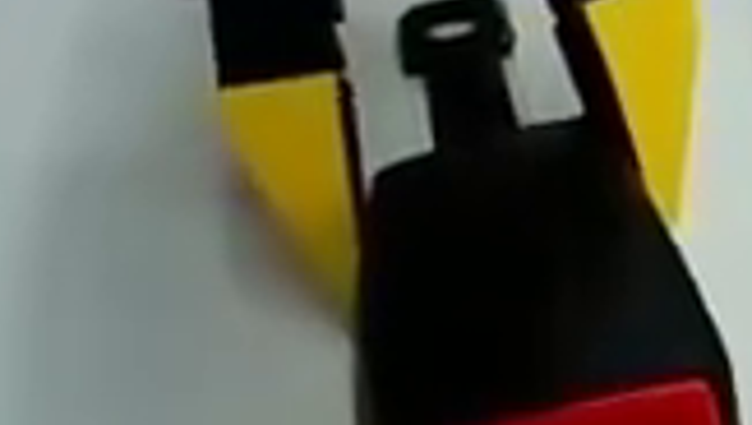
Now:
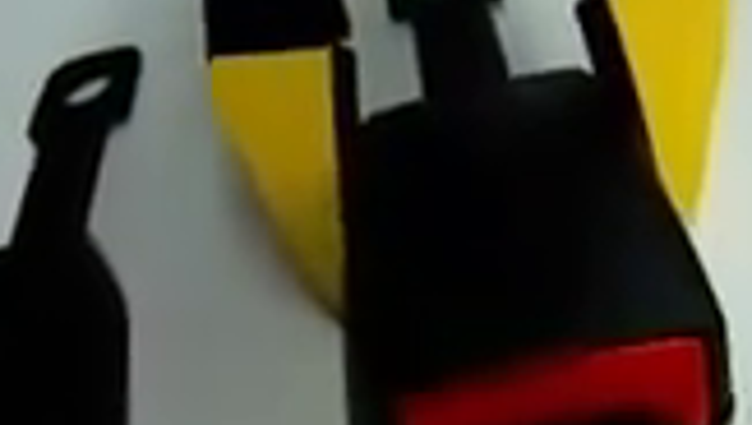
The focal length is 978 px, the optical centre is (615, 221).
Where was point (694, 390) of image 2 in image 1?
moved
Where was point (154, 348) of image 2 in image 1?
hidden
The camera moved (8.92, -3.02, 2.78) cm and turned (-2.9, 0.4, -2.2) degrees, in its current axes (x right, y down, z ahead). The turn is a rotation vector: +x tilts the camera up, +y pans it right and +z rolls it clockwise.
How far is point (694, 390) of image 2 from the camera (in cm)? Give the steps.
In image 1: it moved, so can't triangulate
Depth by eye ≈ 13.2 cm
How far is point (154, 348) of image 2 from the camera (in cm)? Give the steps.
In image 1: hidden, so can't triangulate
Depth by eye ≈ 16.4 cm
